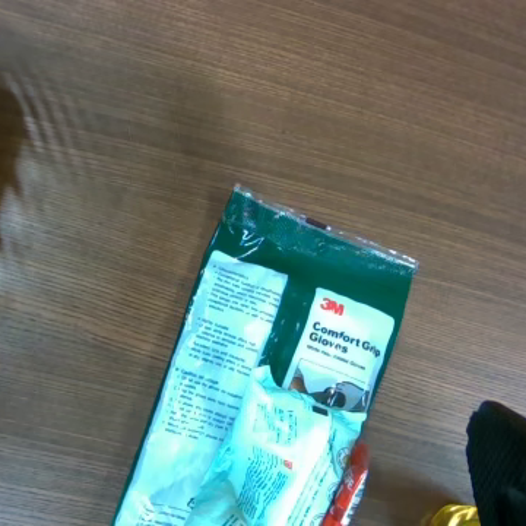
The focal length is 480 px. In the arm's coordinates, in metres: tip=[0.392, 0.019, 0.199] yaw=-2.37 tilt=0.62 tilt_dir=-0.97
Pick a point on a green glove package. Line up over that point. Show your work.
Green glove package: pixel (297, 304)
Spot straight below the gripper: (181, 366)
Offset right in the image ≈ 0.072 m
Offset up in the image ≈ 0.038 m
Image right, in the arm's axes = (cos(yaw), sin(yaw)) = (cos(-2.37), sin(-2.37)) = (-0.717, -0.697)
Image up, in the arm's axes = (-sin(yaw), cos(yaw)) = (0.697, -0.717)
Move = offset right × image right + offset up × image up = 0.072 × (-0.717, -0.697) + 0.038 × (0.697, -0.717) = (-0.025, -0.077) m
Goal = tip + move = (0.392, 0.019) + (-0.025, -0.077) = (0.367, -0.058) m
Length of the move = √((-0.025)² + (-0.077)²) = 0.081 m
Lined up before moving (within 0.02 m)? 0.081 ≥ 0.02, so no
